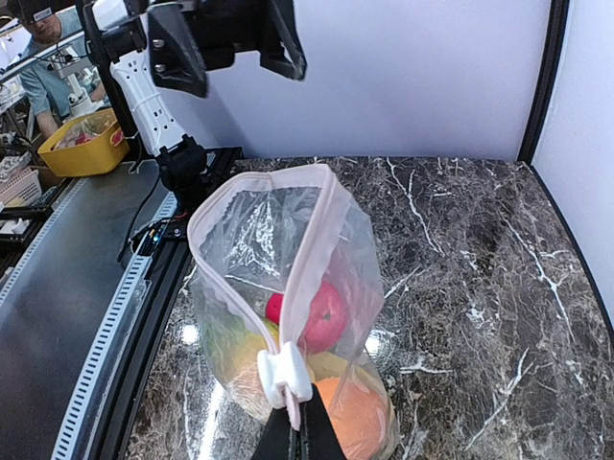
- What's the distance to the surface at [401, 56] from the camera position, in millimetres? Roughly is fine.
- About 582 millimetres.
- farther from camera: the surface at [144, 390] than the surface at [514, 47]?
- No.
- I need to know which is nearer the camera, the surface at [448, 222] or the surface at [16, 237].
- The surface at [448, 222].
- What's the distance from my viewpoint to the surface at [334, 80], in millimetres? Roughly is fine.
- About 642 millimetres.
- Depth estimate for the surface at [508, 432], please. Report lengths in millimetres. Roughly is fine.
- About 291 millimetres.
- What is the distance between the surface at [514, 47] and the surface at [401, 56], measured point to point, in millimetres? Roughly is fine.
- About 257 millimetres.
